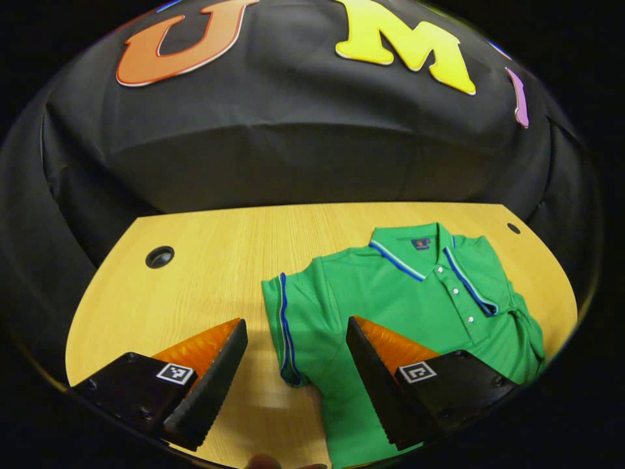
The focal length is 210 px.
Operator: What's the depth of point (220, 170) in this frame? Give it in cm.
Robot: 32.2 cm
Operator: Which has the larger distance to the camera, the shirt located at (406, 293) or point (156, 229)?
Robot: Point (156, 229)
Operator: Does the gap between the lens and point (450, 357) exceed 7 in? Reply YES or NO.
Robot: NO
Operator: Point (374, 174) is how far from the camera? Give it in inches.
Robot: 15.1 in
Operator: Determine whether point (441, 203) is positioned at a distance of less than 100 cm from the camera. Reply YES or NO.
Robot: YES
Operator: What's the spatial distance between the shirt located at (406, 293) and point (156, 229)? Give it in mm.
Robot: 432 mm
